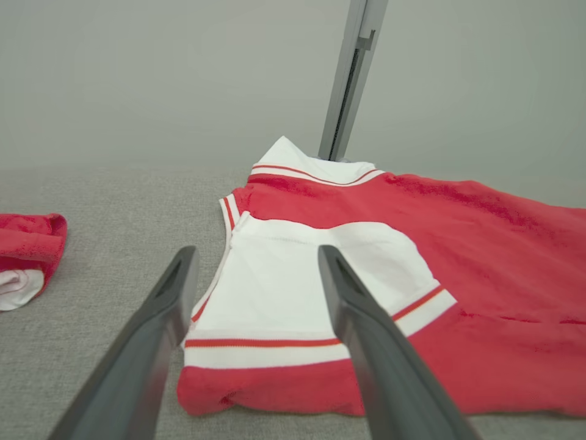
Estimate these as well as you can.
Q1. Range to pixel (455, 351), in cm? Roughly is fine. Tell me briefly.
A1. From the lens, pixel (455, 351) is about 18 cm away.

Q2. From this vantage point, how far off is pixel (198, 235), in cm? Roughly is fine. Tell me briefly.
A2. The distance between the lens and pixel (198, 235) is 24 cm.

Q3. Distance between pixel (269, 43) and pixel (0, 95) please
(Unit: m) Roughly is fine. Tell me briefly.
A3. The Euclidean distance from pixel (269, 43) to pixel (0, 95) measures 0.53 m.

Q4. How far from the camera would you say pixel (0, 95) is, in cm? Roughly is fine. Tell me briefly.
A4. The distance from the camera to pixel (0, 95) is 52 cm.

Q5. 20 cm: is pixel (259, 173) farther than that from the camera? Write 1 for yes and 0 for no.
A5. 1

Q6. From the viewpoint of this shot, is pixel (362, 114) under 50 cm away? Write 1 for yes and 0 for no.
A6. 0

